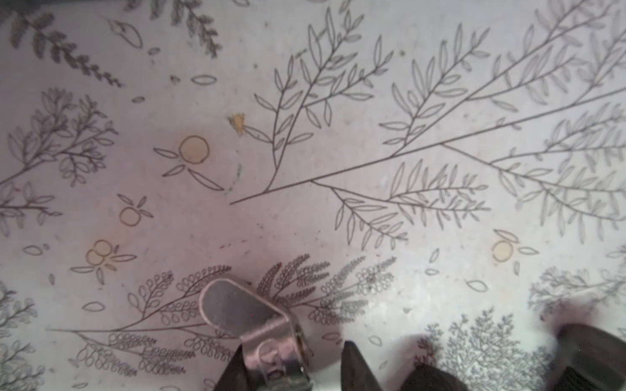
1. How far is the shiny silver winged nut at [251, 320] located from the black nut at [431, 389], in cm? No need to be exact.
6 cm
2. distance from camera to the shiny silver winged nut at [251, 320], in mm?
88 mm
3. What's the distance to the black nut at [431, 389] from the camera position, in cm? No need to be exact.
10 cm
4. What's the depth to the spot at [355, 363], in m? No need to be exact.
0.08 m
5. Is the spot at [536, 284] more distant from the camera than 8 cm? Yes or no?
yes
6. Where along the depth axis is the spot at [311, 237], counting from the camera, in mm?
93 mm
